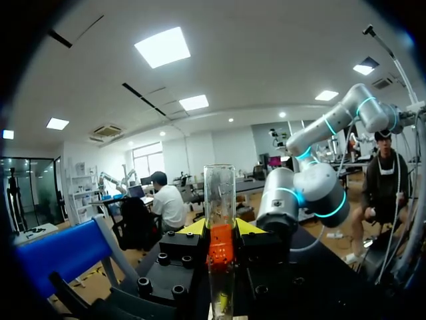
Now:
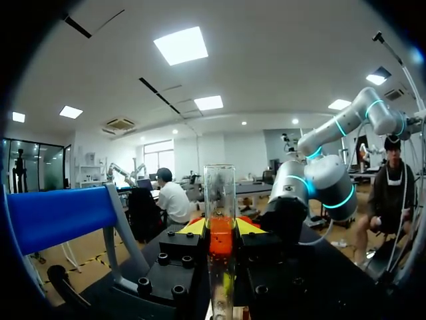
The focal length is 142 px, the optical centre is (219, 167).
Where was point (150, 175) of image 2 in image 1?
[142, 180]
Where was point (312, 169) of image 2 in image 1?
[302, 178]
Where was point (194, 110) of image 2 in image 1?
[180, 111]
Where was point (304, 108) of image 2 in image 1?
[291, 101]
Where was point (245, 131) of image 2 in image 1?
[232, 127]
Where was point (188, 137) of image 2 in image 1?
[176, 137]
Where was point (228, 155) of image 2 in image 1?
[217, 153]
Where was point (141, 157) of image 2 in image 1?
[131, 162]
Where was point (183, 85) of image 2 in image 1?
[167, 86]
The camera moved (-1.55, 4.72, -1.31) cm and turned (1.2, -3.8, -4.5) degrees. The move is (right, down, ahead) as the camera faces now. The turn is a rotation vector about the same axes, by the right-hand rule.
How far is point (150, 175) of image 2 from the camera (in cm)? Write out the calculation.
Same point in image 1: (142, 180)
Lens distortion: too large to triangulate
Depth by eye ≈ 549.1 cm
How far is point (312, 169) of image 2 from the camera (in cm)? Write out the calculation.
Same point in image 1: (302, 178)
Lens distortion: too large to triangulate
Depth by eye ≈ 29.4 cm
